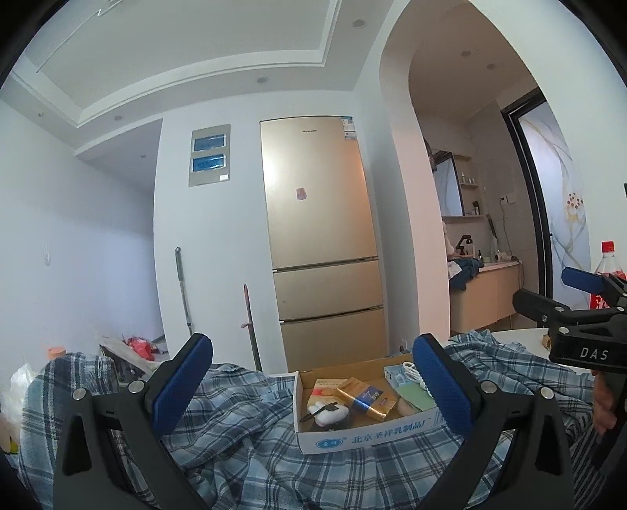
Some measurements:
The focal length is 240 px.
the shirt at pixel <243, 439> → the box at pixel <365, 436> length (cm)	15.1
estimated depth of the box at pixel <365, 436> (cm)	22.6
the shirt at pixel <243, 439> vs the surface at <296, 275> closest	shirt at pixel <243, 439>
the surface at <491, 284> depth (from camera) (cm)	132.5
